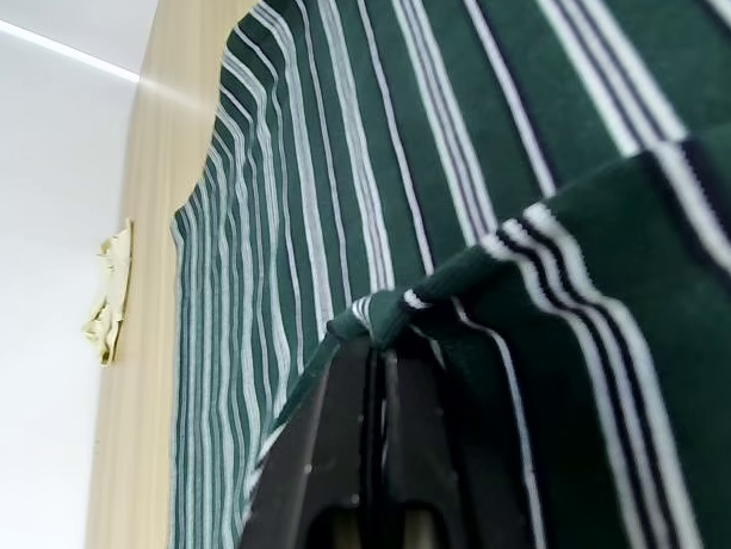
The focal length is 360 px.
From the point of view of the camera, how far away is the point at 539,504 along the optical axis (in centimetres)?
7.3

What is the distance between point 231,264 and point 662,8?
0.242 m

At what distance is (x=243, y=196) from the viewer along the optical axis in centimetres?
25.4

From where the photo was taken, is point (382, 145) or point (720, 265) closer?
point (720, 265)

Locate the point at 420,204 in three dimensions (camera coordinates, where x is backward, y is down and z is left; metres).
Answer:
(-0.119, -0.023, -0.018)

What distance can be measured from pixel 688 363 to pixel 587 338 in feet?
0.053

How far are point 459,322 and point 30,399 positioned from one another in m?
0.762

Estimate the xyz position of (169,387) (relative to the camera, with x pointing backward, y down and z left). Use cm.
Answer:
(-33.1, 10.4, 18.0)

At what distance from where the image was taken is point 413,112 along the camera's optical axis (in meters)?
0.134

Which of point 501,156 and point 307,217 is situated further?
point 307,217

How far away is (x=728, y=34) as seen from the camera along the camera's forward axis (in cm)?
7.0

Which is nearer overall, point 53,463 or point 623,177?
point 623,177

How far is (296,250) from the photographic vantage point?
0.182 m

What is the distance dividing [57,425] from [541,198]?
77.7 centimetres

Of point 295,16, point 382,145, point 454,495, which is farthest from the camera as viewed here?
point 295,16

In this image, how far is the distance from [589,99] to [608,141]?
0.042ft

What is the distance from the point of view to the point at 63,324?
0.632 metres

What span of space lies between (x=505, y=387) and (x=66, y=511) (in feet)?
2.501

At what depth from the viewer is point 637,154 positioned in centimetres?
6.3

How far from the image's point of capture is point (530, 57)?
103 mm

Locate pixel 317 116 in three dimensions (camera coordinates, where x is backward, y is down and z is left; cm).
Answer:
(-18.3, -7.7, 2.3)

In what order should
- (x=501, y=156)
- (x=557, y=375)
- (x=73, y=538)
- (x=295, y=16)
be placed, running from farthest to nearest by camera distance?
(x=73, y=538)
(x=295, y=16)
(x=501, y=156)
(x=557, y=375)

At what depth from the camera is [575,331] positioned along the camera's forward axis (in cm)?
7.3
